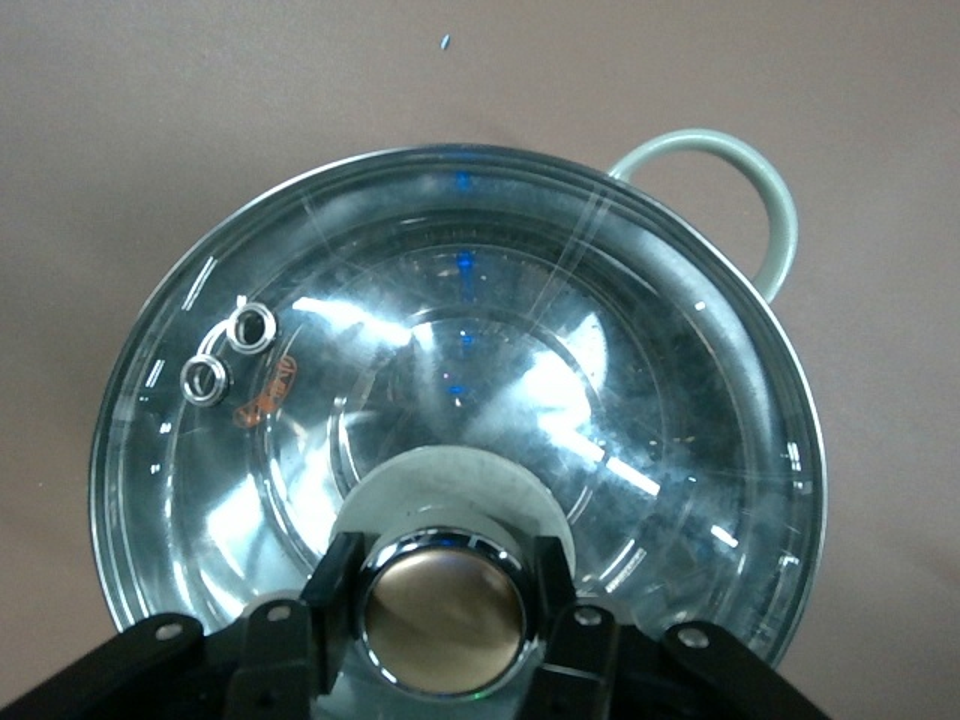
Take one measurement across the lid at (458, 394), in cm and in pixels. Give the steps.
True size ≈ 22.0 cm
Opposite edges: (113, 376), (814, 413)
Size in pixels = sqrt((814 - 113)^2 + (413 - 376)^2) = 702 px
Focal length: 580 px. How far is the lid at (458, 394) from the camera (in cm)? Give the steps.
Distance = focal length * true size / size in pixels = 580 * 22.0 / 702 = 18.2 cm
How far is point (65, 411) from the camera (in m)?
0.32
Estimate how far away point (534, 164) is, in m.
0.17
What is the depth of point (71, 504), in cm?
32.5
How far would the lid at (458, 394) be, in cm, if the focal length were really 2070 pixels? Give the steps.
Distance = focal length * true size / size in pixels = 2070 * 22.0 / 702 = 64.9 cm
